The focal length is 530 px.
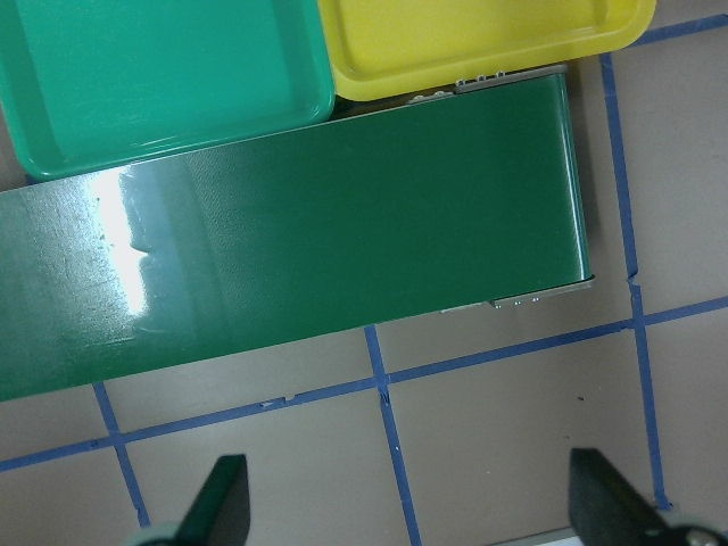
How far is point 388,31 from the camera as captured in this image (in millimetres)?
423

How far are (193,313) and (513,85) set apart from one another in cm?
28.1

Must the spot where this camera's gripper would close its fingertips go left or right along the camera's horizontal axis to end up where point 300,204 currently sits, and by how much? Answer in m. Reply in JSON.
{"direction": "left", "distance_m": 0.059}

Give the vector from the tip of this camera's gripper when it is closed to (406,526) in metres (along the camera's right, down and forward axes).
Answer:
(0.028, 0.186, 0.351)

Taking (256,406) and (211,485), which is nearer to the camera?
(211,485)

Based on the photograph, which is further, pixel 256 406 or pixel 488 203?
pixel 256 406

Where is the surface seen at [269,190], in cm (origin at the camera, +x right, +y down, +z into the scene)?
(-6.9, -6.0, 37.6)

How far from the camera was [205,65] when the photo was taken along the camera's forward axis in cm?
42.1

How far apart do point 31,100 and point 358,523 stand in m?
0.468

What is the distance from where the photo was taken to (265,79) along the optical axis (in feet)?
1.388

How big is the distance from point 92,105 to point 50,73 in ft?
0.131

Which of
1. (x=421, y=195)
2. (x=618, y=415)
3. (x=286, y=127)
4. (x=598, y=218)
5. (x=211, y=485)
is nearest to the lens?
(x=211, y=485)

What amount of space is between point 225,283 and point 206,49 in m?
0.190

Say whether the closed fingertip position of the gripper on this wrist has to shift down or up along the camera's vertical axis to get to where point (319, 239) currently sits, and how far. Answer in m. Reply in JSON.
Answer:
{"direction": "up", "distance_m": 0.083}

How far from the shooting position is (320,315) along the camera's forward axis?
1.283 feet

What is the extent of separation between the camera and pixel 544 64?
40.7 centimetres

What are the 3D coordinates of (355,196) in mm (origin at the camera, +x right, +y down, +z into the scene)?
(-7, -56, 379)

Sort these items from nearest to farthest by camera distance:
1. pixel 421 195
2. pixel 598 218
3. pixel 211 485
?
1. pixel 211 485
2. pixel 421 195
3. pixel 598 218

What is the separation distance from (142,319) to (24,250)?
95 mm

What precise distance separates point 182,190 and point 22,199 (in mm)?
113

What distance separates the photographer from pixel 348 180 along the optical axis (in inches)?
14.84

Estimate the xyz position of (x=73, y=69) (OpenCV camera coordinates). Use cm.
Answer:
(-23.3, -16.4, 42.0)

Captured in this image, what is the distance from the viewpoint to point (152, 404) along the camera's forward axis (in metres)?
0.477

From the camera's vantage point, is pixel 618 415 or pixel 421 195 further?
pixel 618 415

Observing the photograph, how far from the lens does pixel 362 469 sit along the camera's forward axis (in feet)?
1.632

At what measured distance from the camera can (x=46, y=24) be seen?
0.412 metres

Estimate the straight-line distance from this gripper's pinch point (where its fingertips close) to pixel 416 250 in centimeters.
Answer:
23.9
